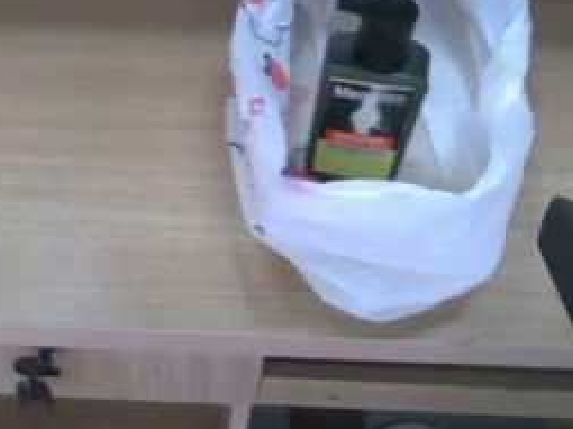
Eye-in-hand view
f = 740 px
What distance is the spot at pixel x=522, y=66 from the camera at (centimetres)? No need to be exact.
55cm.
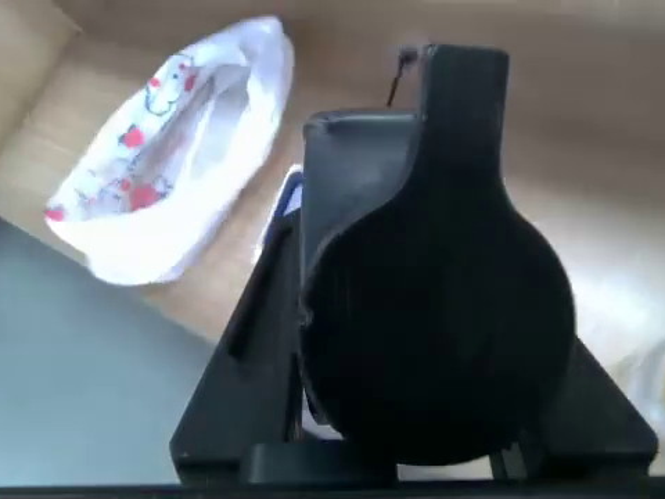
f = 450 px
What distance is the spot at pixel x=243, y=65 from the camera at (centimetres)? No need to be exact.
55cm.
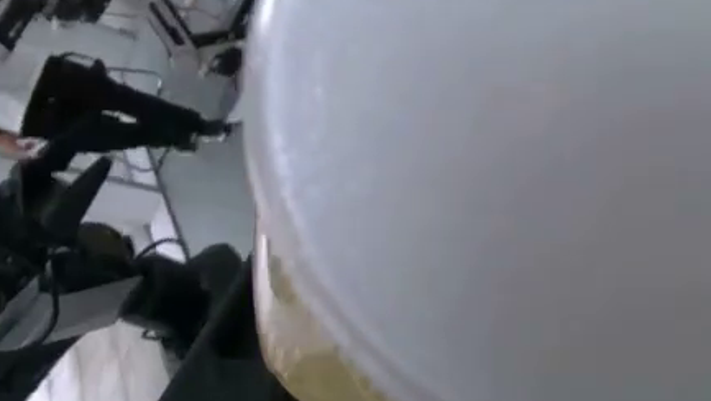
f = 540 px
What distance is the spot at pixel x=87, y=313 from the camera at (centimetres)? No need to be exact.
56cm.
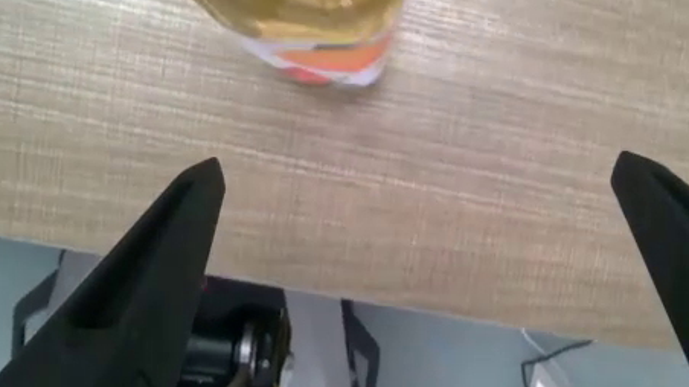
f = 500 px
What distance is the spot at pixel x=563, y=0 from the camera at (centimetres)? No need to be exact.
23cm.
